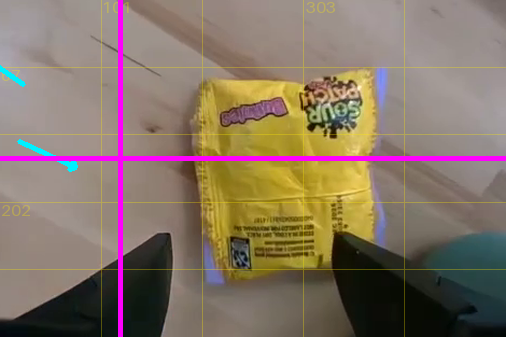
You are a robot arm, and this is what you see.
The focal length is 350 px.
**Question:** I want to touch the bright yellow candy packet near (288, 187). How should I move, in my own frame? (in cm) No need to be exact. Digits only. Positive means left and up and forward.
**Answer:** -1, 1, 2

